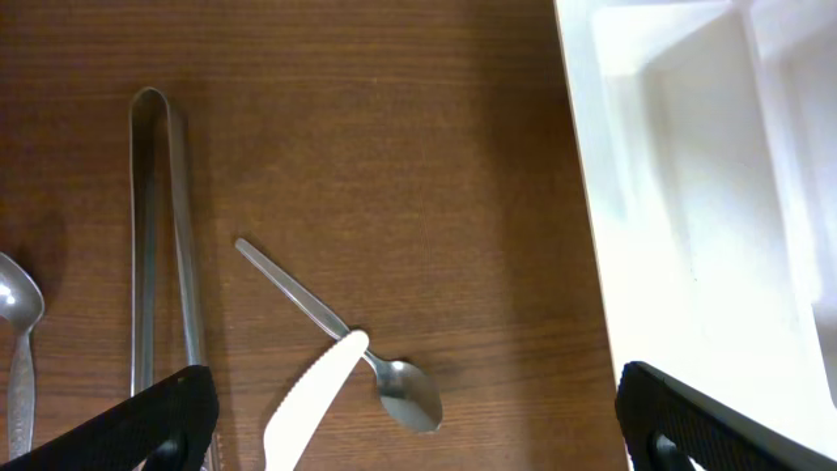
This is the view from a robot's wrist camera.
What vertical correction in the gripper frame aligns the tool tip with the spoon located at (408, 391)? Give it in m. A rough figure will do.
0.09 m down
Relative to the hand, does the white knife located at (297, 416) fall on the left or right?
left
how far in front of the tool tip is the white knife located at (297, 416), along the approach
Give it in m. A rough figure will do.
0.08 m
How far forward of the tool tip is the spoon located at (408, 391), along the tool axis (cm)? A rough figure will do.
9 cm
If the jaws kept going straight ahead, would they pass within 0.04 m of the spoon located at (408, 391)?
no
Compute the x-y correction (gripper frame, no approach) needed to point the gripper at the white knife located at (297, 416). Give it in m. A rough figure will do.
0.06 m to the left / 0.11 m down
